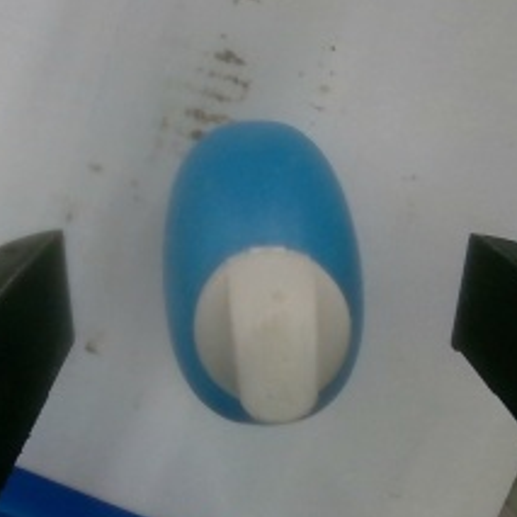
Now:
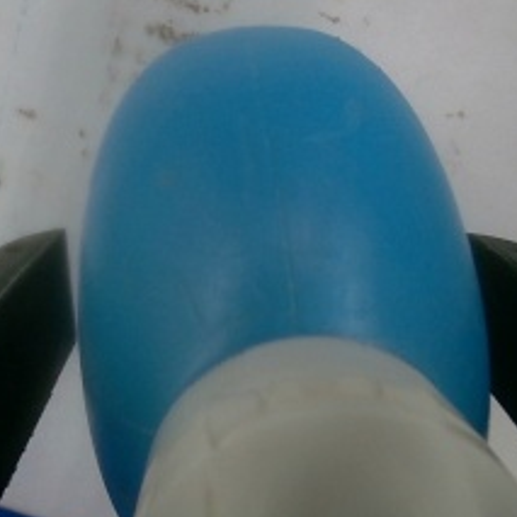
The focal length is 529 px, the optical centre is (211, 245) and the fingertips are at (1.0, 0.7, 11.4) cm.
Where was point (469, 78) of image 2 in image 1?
[419, 152]
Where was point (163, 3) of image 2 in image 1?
[198, 94]
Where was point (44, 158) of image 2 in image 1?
[105, 200]
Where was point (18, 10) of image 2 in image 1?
[95, 97]
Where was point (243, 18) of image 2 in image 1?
[255, 106]
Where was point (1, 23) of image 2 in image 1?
[82, 105]
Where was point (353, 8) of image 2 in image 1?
[333, 101]
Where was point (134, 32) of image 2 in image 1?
[176, 114]
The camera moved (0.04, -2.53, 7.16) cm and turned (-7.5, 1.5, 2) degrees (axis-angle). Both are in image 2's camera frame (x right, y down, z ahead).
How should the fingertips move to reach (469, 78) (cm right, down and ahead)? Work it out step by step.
Same point in image 1: (419, 152)
Lens distortion: small
Without the rotation = (419, 152) rotated by (7.5, -1.5, -2) degrees = (405, 73)
Parallax in x = 405 − 469 = -64 px
Pixels from centre = 405 − 211 = 194 px
Depth = (focal length × move right − pixels from centre × move ahead) / parallax = (529 × 0.04 − 194 × 7.16) / (-64) = (21.16 − 1389.04) / (-64) = -1367.88 / (-64) = 21.4 cm
Right of the camera = (x − centre x) × depth / focal length = (469 − 211) × 21.4 / 529 = 10.4 cm
Down from the camera = (y − centre y) × depth / focal length = (78 − 245) × 21.4 / 529 = -6.8 cm
Offset = (right, down, depth) − fingertips = (10.4, -6.8, 21.4) − (1.0, 0.7, 11.4) = (9.4, -7.5, 10.0) cm
Is that point where the fingertips would close? no
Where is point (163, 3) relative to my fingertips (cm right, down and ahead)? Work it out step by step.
Same point in image 1: (198, 94)
Lens distortion: small
Without the rotation = (198, 94) rotated by (7.5, -1.5, -2) degrees = (176, 16)
Parallax in x = 176 − 163 = 13 px
Pixels from centre = 176 − 211 = -35 px
Depth = (focal length × move right − pixels from centre × move ahead) / parallax = (529 × 0.04 − (-35) × 7.16) / 13 = (21.16 − (-250.6)) / 13 = 271.76 / 13 = 20.9 cm
Right of the camera = (x − centre x) × depth / focal length = (163 − 211) × 20.9 / 529 = -1.9 cm
Down from the camera = (y − centre y) × depth / focal length = (3 − 245) × 20.9 / 529 = -9.6 cm
Offset = (right, down, depth) − fingertips = (-1.9, -9.6, 20.9) − (1.0, 0.7, 11.4) = (-2.9, -10.3, 9.5) cm
Is that point where the fingertips would close? no
